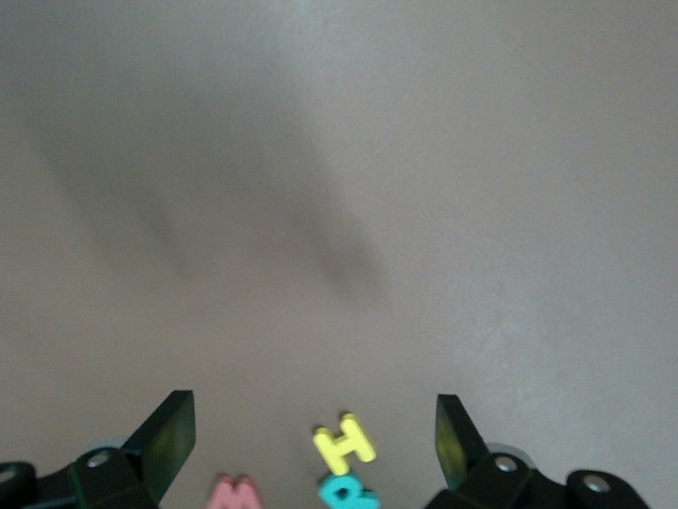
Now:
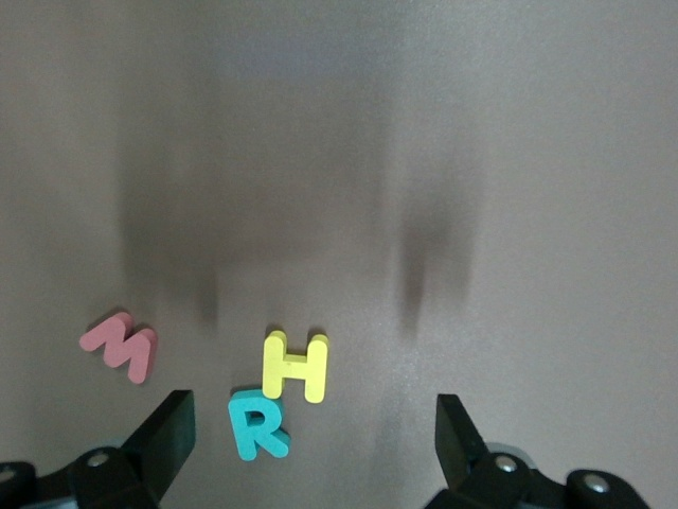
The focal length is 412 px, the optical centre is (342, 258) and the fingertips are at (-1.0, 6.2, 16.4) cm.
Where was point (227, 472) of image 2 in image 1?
out of view
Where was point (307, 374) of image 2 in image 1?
[353, 445]
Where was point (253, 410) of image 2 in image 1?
[338, 489]
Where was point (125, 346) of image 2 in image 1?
[238, 496]
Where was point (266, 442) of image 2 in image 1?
[359, 505]
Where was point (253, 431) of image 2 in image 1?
[346, 502]
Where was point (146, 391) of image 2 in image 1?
out of view
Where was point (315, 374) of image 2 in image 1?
[358, 442]
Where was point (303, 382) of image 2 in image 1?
[354, 452]
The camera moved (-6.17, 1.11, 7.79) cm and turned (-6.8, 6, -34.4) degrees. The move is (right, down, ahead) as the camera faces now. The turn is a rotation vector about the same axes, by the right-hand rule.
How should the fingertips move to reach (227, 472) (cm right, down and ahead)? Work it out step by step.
In image 1: out of view, so can't triangulate
Estimated depth ≈ 21.3 cm
Right of the camera = (x − centre x) × depth / focal length = (227 − 342) × 21.3 / 412 = -5.9 cm
Down from the camera = (y − centre y) × depth / focal length = (472 − 258) × 21.3 / 412 = 11.1 cm
From the fingertips = (right, down, depth) − fingertips = (-5.9, 11.1, 21.3) − (-1.0, 6.2, 16.4) = (-4.9, 4.9, 4.9) cm
Between the fingers? no
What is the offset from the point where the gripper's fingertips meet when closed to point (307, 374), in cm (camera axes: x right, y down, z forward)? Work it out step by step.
In image 1: (353, 445)
Lens distortion: small
Without the rotation = (353, 445) rotated by (6.8, -6, 34.4) degrees = (222, 356)
Disparity in x = 222 − 307 = -85 px
Pixels from centre = 222 − 342 = -120 px
Depth = (focal length × move right − pixels from centre × move ahead) / disparity = (412 × (-6.17) − (-120) × 7.79) / (-85) = (-2542.04 − (-934.8)) / (-85) = -1607.24 / (-85) = 18.9 cm
Right of the camera = (x − centre x) × depth / focal length = (307 − 342) × 18.9 / 412 = -1.6 cm
Down from the camera = (y − centre y) × depth / focal length = (374 − 258) × 18.9 / 412 = 5.3 cm
From the fingertips = (right, down, depth) − fingertips = (-1.6, 5.3, 18.9) − (-1.0, 6.2, 16.4) = (-0.6, -0.9, 2.5) cm
Between the fingers? no
